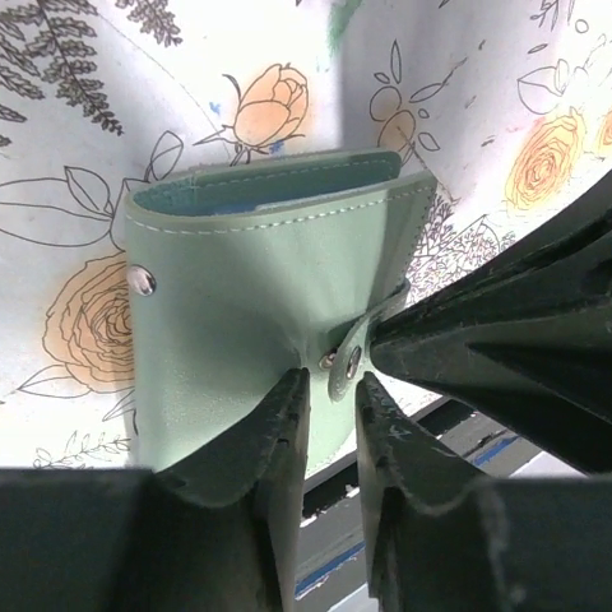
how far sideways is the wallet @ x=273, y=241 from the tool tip 0.011m left
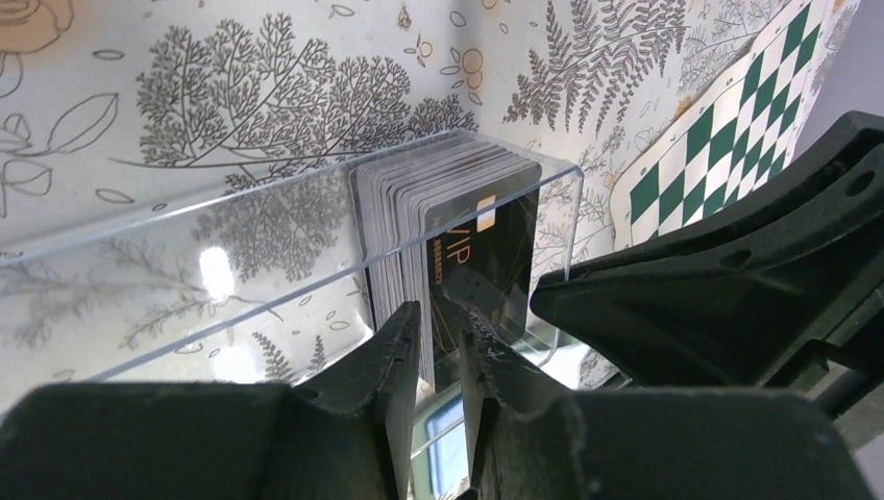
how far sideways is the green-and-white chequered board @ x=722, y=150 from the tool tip 0.250m right
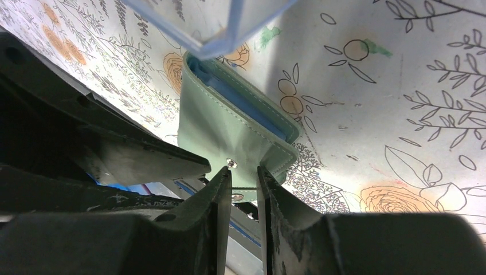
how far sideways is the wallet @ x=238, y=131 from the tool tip 0.003m left
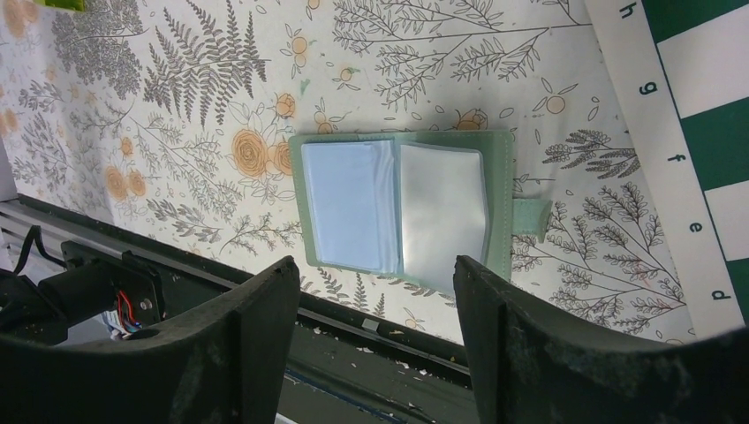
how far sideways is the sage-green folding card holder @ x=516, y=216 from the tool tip 0.083m right
